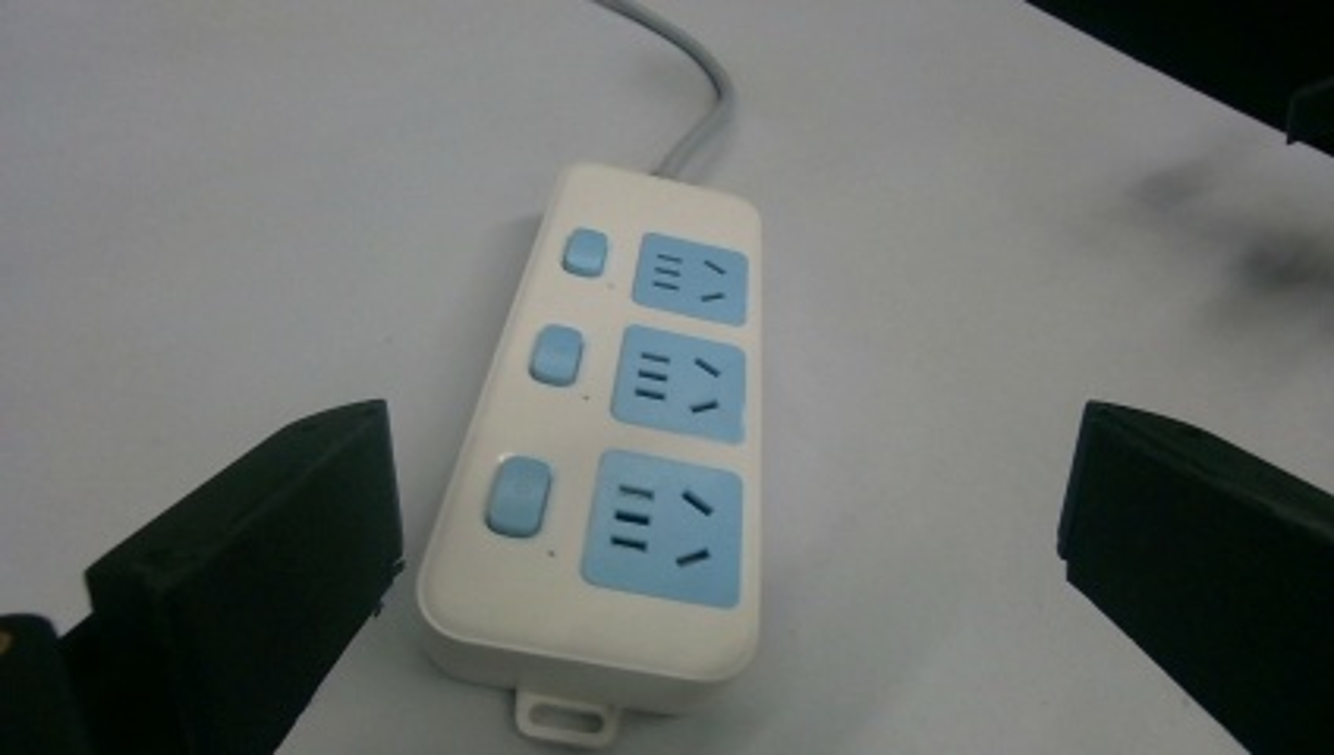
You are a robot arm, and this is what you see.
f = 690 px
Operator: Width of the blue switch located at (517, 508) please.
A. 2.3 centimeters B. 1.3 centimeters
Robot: B.
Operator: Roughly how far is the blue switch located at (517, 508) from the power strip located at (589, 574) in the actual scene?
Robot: 2.2 centimeters.
